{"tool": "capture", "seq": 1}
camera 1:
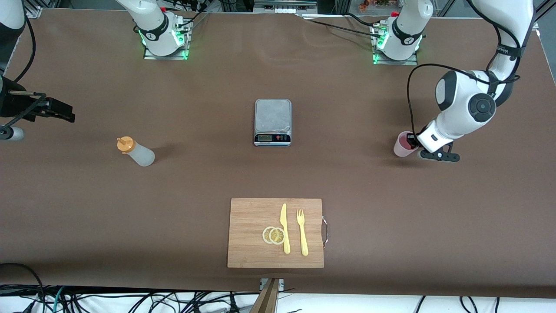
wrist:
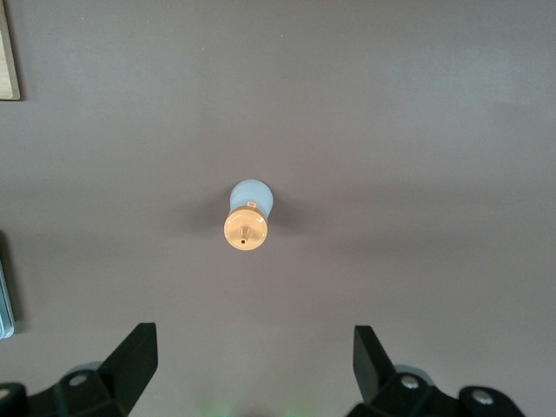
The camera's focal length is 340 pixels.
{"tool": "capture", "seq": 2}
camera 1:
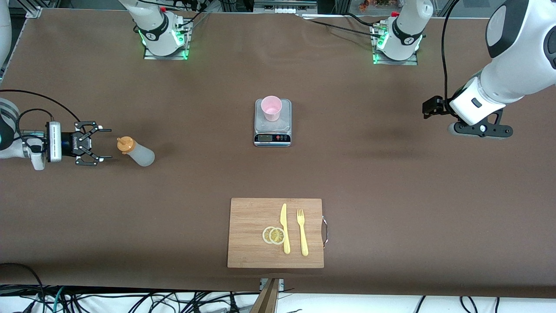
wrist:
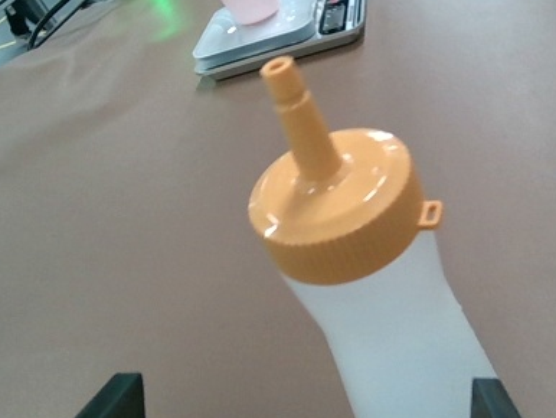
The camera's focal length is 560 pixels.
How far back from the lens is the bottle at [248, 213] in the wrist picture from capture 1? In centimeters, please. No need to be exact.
41 cm
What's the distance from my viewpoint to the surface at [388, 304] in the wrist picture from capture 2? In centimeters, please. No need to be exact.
17 cm
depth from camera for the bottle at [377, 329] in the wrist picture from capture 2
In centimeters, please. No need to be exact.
18 cm
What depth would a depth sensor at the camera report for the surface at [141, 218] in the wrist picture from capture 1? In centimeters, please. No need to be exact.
57 cm
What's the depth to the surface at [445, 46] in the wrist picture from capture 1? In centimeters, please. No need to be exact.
51 cm
